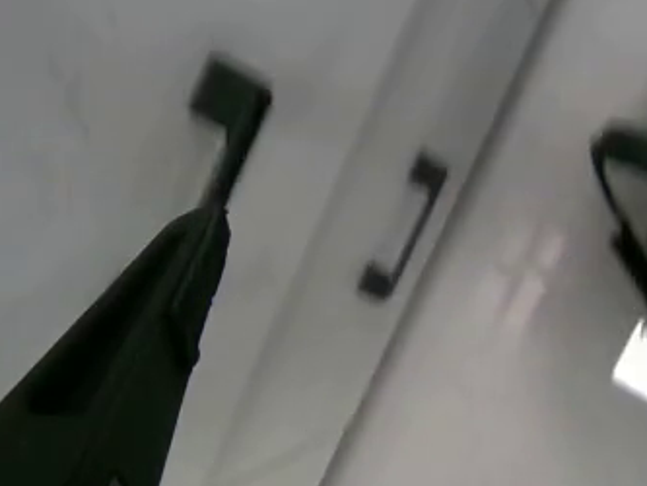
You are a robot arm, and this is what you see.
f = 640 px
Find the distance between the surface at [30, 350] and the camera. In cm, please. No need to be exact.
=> Somewhere near 20cm.
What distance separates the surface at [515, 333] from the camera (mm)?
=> Close to 553mm.
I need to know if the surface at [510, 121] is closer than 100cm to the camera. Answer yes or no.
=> Yes.
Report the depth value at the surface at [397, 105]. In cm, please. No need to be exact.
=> 30cm, roughly.
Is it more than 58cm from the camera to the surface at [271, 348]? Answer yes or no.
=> No.
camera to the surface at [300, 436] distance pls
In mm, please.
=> 385mm, roughly.
